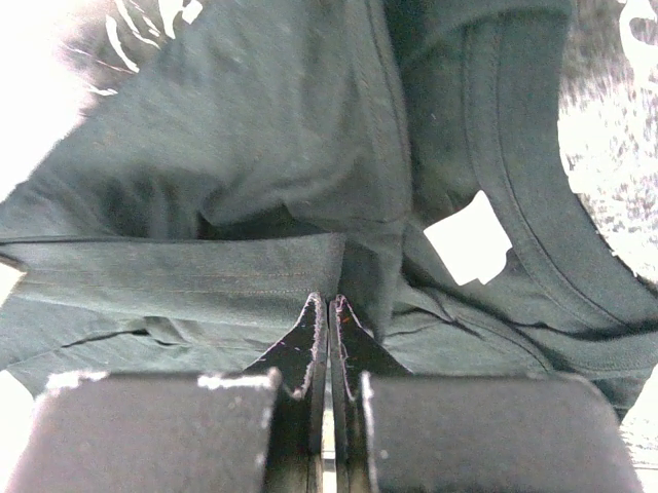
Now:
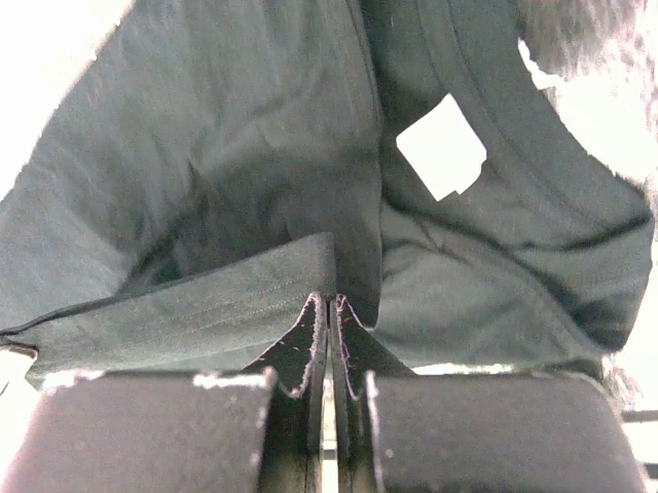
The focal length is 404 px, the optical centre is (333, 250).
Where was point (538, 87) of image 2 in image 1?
[573, 191]
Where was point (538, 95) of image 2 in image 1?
[572, 198]
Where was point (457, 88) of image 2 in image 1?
[491, 187]
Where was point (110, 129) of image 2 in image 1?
[117, 176]
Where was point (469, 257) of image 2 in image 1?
[481, 330]
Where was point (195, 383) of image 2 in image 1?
on the gripper
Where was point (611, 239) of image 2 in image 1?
[622, 332]
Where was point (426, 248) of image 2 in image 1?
[439, 317]
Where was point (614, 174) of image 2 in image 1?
[635, 276]
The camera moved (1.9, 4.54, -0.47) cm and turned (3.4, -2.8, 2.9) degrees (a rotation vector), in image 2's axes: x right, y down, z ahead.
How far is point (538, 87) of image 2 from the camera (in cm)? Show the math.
In image 1: (573, 191)
Lens distortion: small
Corrected for the turn = (573, 191) rotated by (-3.4, 2.8, -2.9) degrees = (596, 201)
Disparity in y = 201 - 87 = 114 px
Pixels from centre = 201 - 250 = -49 px
Depth = (focal length × move down - pixels from centre × move ahead) / disparity = (404 × 4.54 - (-49) × (-0.47)) / 114 = (1834.16 - 23.03) / 114 = 1811.13 / 114 = 15.9 cm
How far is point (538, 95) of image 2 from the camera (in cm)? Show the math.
In image 1: (572, 198)
Lens distortion: small
Corrected for the turn = (572, 198) rotated by (-3.4, 2.8, -2.9) degrees = (595, 208)
Disparity in y = 208 - 95 = 113 px
Pixels from centre = 208 - 250 = -42 px
Depth = (focal length × move down - pixels from centre × move ahead) / disparity = (404 × 4.54 - (-42) × (-0.47)) / 113 = (1834.16 - 19.74) / 113 = 1814.42 / 113 = 16.1 cm
